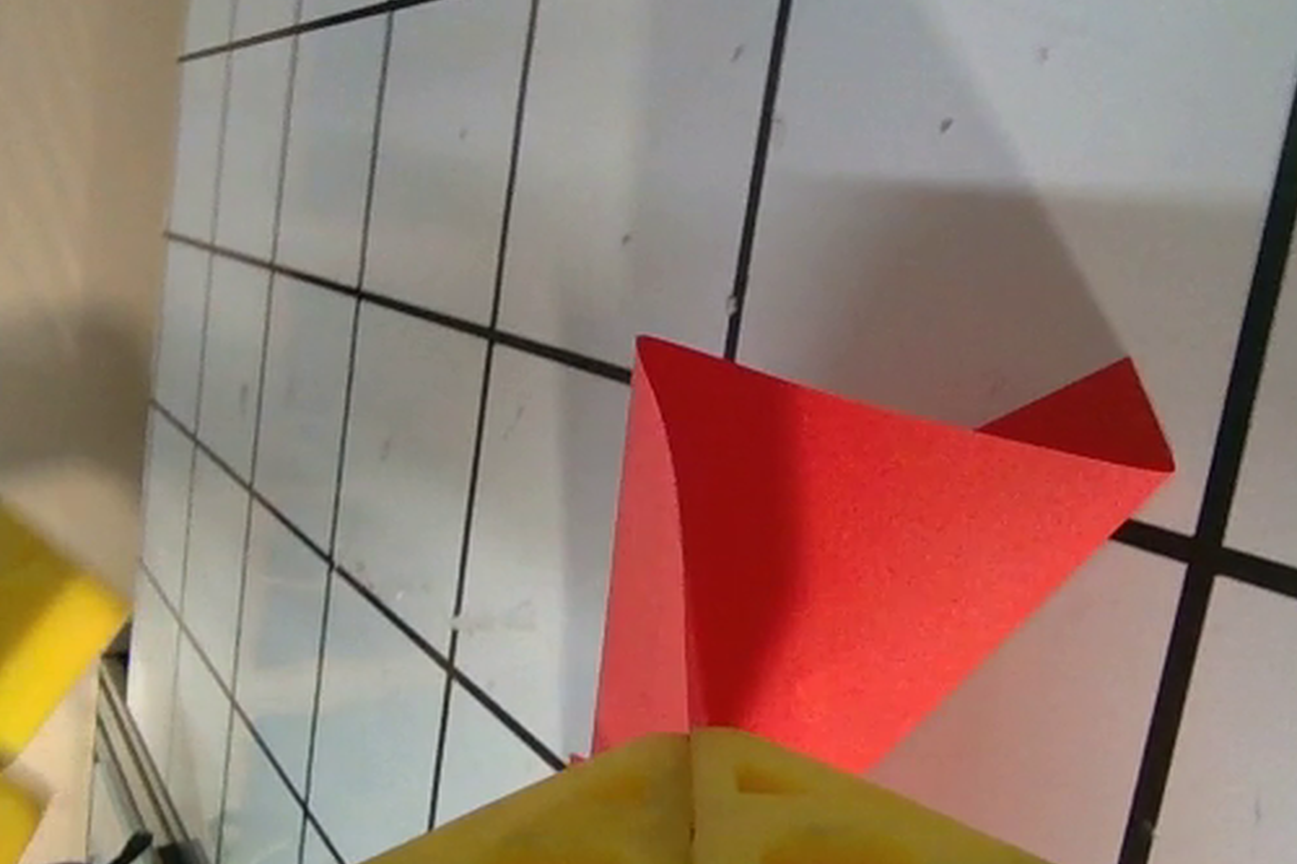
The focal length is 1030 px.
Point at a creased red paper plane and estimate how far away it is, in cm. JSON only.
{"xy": [826, 553], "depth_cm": 13.0}
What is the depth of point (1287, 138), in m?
0.129
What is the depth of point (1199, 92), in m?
0.138
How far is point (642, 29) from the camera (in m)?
0.238
